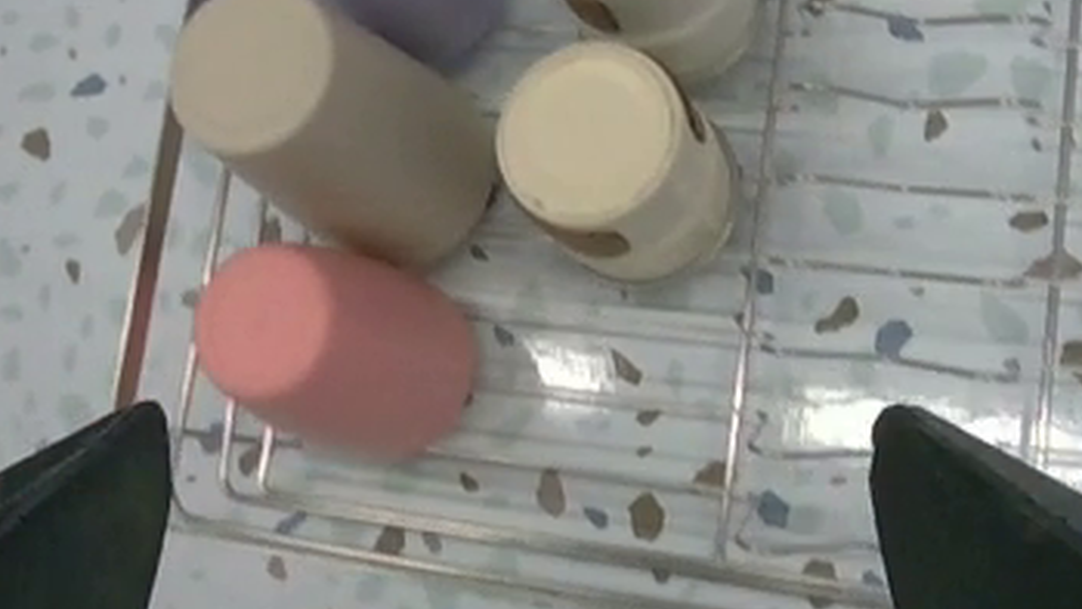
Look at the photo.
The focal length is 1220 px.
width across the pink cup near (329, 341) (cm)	6.5
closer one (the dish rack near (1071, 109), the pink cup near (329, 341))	pink cup
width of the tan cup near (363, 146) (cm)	6.8
